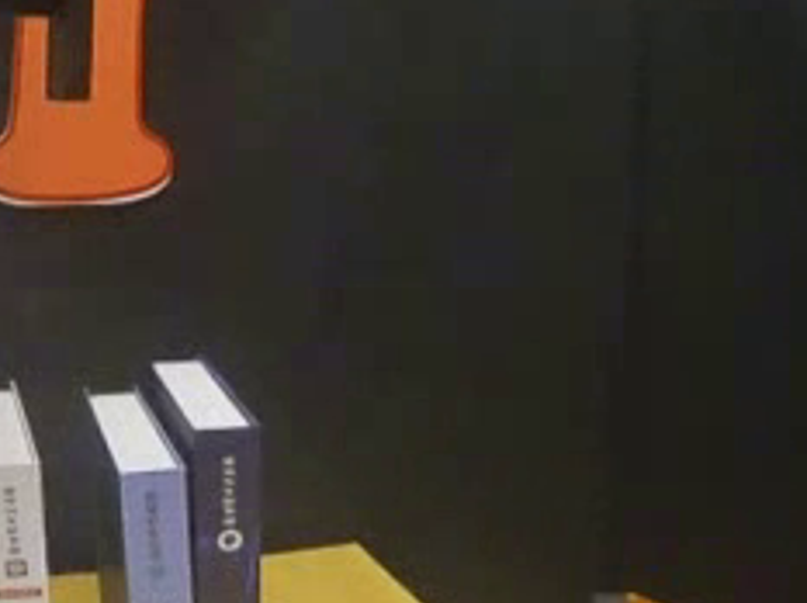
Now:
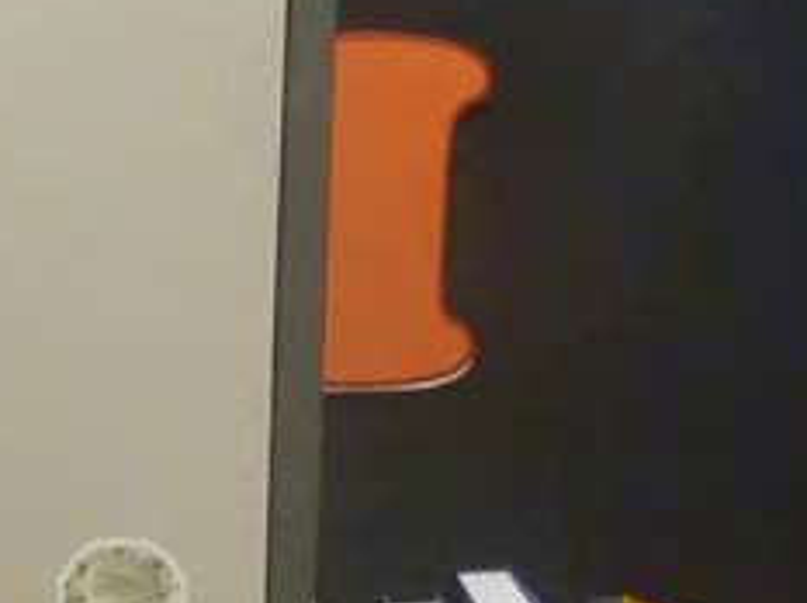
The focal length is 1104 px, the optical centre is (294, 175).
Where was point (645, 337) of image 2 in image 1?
[334, 161]
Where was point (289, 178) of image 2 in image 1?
out of view
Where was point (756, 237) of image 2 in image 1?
[440, 68]
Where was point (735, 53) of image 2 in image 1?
out of view
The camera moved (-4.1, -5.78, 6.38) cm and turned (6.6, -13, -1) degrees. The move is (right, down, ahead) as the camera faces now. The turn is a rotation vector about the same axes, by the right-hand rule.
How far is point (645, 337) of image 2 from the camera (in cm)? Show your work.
Same point in image 1: (334, 161)
Lens distortion: too large to triangulate
Estimated depth ≈ 93.6 cm
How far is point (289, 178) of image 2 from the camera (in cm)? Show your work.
Same point in image 1: out of view, so can't triangulate
Estimated depth ≈ 38.0 cm
